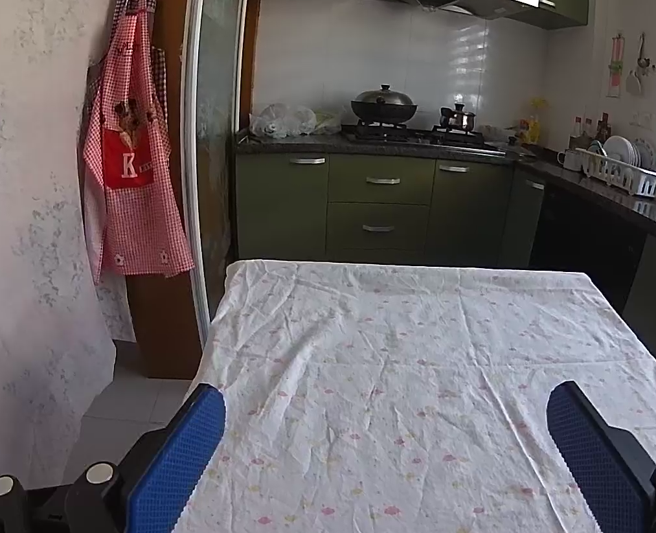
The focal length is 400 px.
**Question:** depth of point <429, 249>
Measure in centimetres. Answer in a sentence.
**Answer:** Along the camera's viewing axis, point <429, 249> is 182.6 centimetres out.

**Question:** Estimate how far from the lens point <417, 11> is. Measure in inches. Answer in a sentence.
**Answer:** Measured from the camera, point <417, 11> is 72.0 inches away.

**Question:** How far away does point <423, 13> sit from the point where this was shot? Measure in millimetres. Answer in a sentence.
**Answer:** Seen from the camera, point <423, 13> lies at a depth of 1835 millimetres.

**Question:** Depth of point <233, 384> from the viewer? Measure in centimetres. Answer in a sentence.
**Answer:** Relative to the camera, point <233, 384> sits at a depth of 39.9 centimetres.

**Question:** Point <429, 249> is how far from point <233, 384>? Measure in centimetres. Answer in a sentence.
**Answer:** The 3D distance between point <233, 384> and point <429, 249> comes to 155.2 centimetres.

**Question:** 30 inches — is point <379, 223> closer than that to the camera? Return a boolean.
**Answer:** False

